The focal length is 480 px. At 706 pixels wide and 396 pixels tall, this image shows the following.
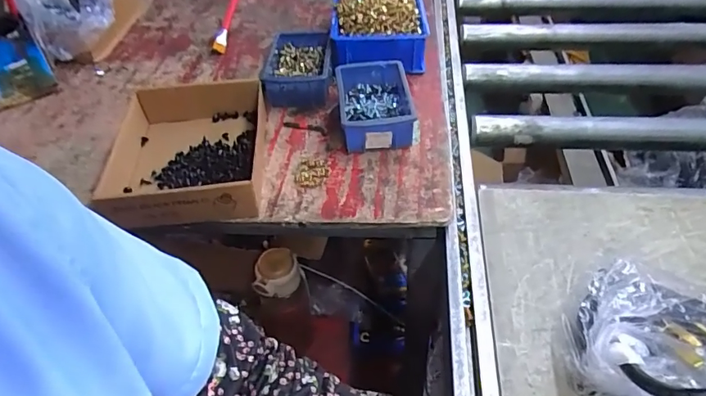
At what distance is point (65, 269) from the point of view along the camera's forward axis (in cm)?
21.3

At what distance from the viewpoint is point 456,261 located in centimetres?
53.5

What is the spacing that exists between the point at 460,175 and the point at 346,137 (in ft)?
0.532

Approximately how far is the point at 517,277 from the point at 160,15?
0.847 m

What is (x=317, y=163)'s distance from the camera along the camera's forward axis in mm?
620

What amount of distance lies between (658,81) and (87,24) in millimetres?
959

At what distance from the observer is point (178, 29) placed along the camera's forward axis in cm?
91.0

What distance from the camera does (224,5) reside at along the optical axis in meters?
0.969

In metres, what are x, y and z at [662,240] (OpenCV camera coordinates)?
(0.346, 0.048, 0.538)

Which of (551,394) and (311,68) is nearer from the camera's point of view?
(551,394)

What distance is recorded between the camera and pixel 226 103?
685 mm

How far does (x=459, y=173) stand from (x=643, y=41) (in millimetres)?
573

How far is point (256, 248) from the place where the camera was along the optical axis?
947 millimetres

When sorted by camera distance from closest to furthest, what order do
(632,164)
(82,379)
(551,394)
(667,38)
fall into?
(82,379)
(551,394)
(667,38)
(632,164)

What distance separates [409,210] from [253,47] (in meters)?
0.462

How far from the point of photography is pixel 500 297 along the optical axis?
500 mm

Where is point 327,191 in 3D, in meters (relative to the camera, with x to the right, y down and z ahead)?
(-0.032, -0.009, 0.593)

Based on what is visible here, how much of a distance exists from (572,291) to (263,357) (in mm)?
325

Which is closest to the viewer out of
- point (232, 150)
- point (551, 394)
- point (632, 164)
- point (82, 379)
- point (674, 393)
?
point (82, 379)

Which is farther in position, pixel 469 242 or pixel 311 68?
pixel 311 68

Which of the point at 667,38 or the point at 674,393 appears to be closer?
the point at 674,393

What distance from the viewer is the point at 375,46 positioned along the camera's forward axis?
716 mm

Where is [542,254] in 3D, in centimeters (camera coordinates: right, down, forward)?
(21.1, 6.2, 53.4)
